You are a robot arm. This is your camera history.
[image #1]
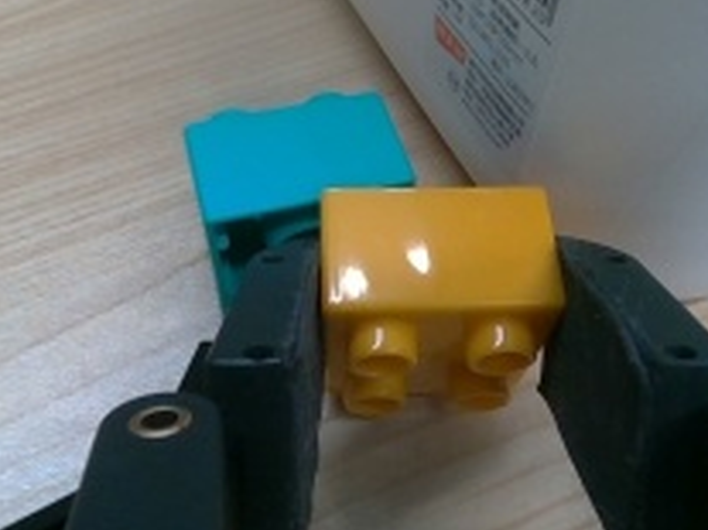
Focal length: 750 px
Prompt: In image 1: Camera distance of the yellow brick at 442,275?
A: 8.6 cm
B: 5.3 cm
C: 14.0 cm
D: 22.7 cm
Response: A

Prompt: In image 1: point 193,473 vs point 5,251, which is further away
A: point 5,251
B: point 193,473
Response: A

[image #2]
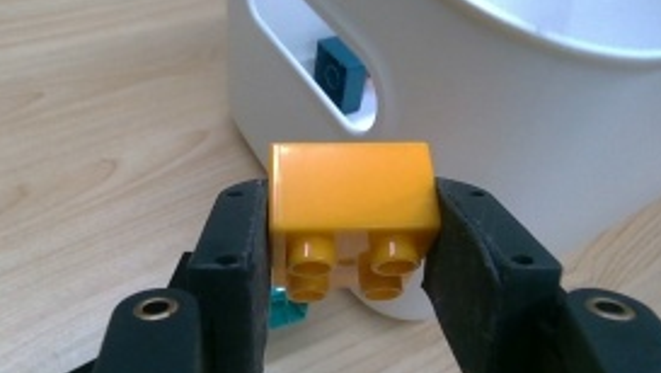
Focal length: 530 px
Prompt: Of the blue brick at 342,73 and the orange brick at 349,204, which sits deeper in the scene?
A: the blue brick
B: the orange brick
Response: A

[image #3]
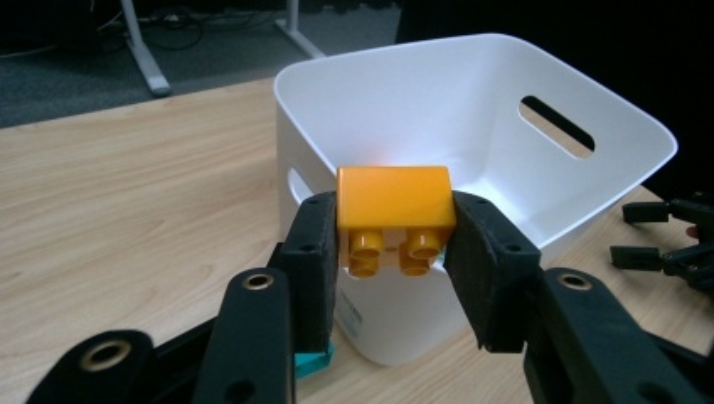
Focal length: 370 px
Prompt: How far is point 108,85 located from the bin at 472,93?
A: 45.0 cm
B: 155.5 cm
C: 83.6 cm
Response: B

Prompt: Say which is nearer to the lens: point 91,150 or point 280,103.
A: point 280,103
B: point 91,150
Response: A

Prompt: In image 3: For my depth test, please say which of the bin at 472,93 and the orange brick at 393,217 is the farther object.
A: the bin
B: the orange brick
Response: A

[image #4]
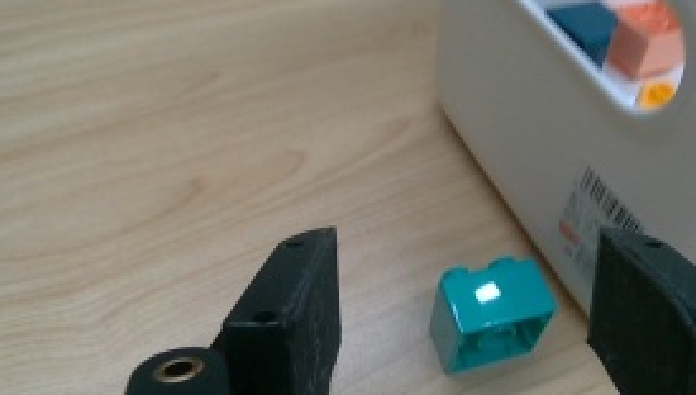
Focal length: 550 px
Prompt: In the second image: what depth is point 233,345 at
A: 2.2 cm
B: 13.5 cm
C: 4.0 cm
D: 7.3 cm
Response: D

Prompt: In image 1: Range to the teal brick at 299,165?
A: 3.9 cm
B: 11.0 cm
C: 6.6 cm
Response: B

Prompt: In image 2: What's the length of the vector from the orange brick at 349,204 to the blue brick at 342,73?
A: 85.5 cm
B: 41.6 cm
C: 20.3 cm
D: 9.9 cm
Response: C

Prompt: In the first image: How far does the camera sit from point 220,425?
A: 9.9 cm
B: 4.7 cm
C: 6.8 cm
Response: C

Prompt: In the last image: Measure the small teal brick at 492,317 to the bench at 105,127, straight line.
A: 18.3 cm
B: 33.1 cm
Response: A

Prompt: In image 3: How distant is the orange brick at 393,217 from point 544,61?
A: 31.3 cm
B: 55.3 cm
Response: A

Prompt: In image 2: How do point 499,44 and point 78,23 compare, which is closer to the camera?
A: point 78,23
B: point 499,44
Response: B

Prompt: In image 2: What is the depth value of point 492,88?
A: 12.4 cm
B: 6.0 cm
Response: A

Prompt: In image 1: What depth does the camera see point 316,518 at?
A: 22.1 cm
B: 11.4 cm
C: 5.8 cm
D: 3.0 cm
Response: B

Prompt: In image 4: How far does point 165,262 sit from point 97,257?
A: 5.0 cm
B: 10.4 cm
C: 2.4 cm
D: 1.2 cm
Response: C

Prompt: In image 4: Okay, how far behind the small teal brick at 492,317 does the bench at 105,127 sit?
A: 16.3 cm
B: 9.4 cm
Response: B

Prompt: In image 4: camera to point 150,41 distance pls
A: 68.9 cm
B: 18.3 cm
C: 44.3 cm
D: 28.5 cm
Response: D

